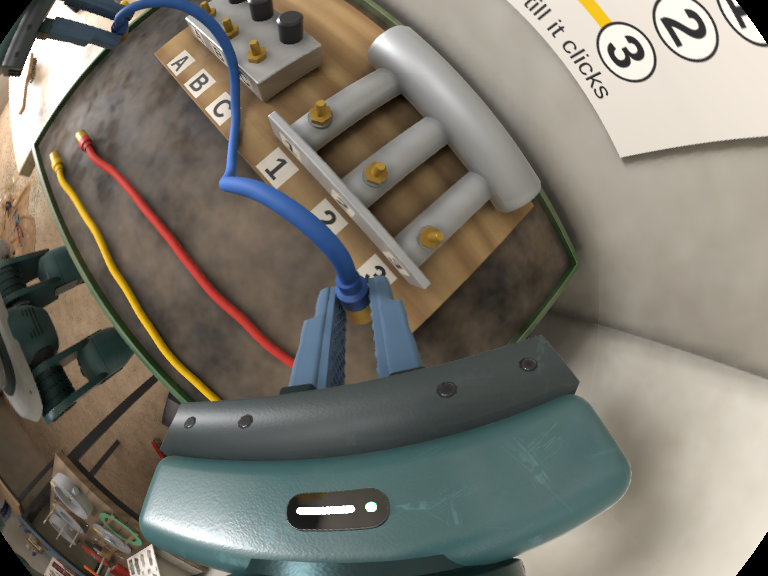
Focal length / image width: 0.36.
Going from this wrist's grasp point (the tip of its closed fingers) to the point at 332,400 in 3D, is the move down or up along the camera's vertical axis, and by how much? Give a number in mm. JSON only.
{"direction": "down", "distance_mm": 22}

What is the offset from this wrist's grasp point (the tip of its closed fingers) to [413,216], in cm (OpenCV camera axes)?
(4.2, -7.0, 9.0)

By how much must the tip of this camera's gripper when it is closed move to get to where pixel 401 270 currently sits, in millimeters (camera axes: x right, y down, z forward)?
(30, -20, 75)

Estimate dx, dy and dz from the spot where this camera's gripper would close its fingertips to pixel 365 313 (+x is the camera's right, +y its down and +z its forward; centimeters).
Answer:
(0.5, 0.9, -0.5)

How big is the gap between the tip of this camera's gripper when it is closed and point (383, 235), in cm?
6.6

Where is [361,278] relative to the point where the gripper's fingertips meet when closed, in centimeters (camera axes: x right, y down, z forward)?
(0.4, -1.0, -1.3)

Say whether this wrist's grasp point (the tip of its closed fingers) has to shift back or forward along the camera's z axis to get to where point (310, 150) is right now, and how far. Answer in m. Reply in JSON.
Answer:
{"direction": "forward", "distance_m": 0.027}

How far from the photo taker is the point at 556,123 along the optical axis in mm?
206

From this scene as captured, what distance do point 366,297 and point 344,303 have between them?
0.011 meters

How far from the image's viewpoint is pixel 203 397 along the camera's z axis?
229 mm

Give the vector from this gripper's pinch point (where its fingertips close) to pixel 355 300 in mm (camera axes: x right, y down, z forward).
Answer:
(1, 1, -18)

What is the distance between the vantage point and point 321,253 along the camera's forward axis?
0.786 ft

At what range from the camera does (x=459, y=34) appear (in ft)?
0.642

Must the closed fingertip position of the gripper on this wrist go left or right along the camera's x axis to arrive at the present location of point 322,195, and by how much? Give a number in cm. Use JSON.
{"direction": "left", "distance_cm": 3.7}

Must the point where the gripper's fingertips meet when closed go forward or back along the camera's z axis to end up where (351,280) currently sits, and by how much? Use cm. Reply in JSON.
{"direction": "back", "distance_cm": 2.6}

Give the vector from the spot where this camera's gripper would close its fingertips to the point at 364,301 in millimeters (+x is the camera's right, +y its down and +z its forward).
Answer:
(5, 2, -14)

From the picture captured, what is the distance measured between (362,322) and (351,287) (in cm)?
3.3

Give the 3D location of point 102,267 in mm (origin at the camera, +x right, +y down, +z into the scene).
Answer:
(-305, -22, 183)

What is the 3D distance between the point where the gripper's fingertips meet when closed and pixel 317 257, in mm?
103
